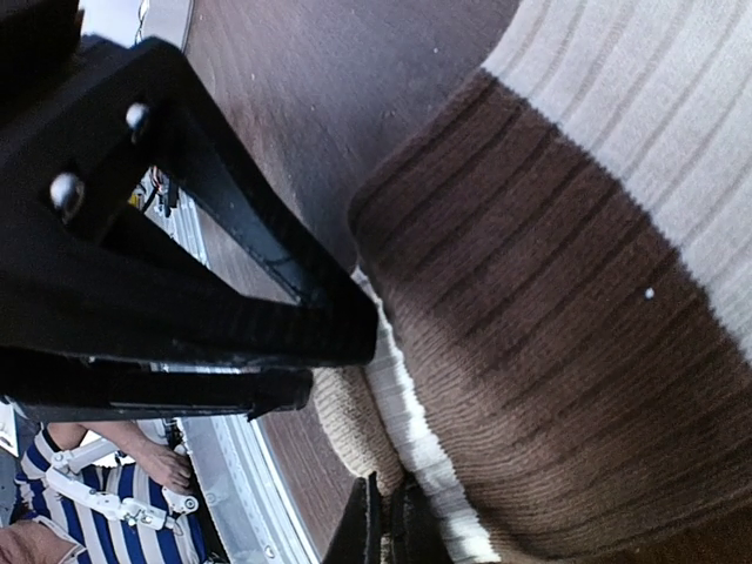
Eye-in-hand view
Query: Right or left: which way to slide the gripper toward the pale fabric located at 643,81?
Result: Right.
